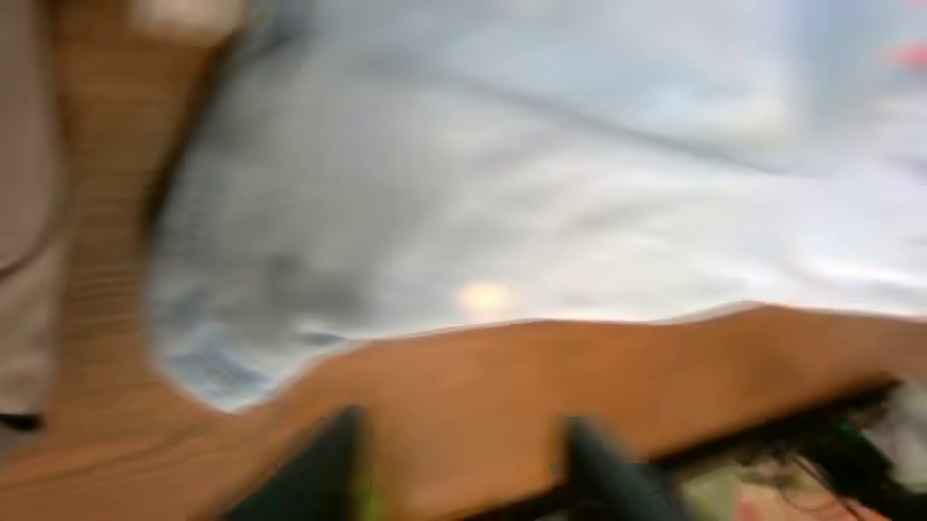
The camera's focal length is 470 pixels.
Thinking about the beige garment at [31, 152], would the cloth at [474, 164] need to go farther away from the camera or closer to the camera to end up in the same spot?
closer
To end up at the beige garment at [31, 152], should the cloth at [474, 164] be nudged left or right?
left
